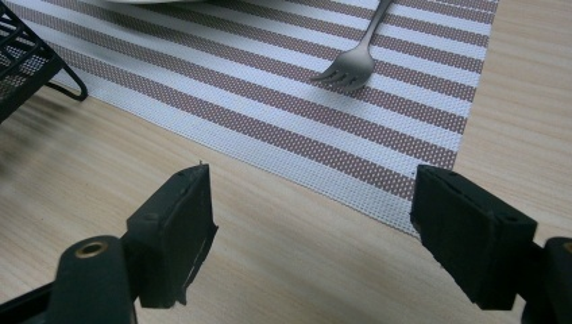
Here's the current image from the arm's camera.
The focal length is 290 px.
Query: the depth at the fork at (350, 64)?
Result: 6.7 inches
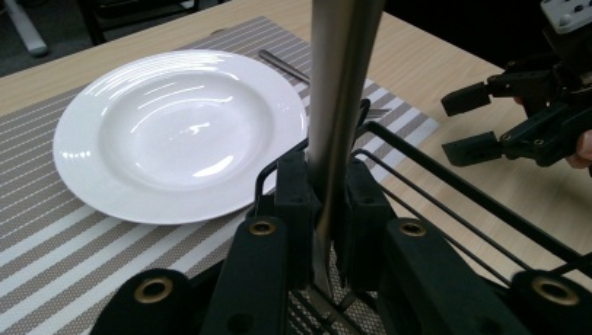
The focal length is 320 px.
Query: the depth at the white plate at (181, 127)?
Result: 12.0 inches
